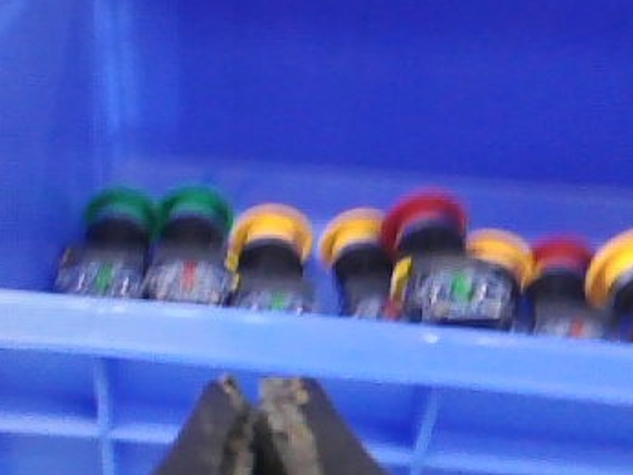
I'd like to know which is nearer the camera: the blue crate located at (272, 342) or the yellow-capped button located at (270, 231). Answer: the blue crate
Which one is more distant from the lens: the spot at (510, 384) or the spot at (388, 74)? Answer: the spot at (388, 74)
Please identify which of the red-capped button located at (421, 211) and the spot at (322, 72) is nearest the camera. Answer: the red-capped button located at (421, 211)
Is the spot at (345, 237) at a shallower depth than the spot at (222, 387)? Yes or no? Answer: no
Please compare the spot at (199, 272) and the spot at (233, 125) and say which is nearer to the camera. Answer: the spot at (199, 272)
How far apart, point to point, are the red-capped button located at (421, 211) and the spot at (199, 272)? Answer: 102 millimetres
